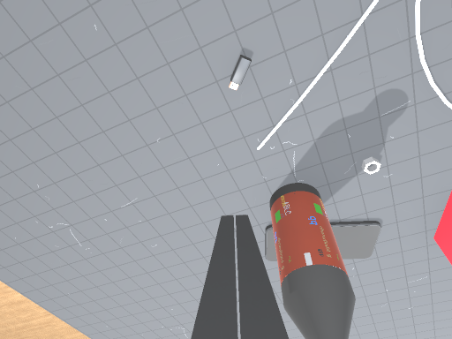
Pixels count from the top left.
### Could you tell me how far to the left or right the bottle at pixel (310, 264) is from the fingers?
0.072 m right

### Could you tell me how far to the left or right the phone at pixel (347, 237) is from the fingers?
0.160 m right

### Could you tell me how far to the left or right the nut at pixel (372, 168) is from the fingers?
0.162 m right

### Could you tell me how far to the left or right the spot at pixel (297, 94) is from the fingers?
0.066 m right

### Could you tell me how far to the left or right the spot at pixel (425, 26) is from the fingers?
0.165 m right

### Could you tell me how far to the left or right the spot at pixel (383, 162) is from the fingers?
0.174 m right

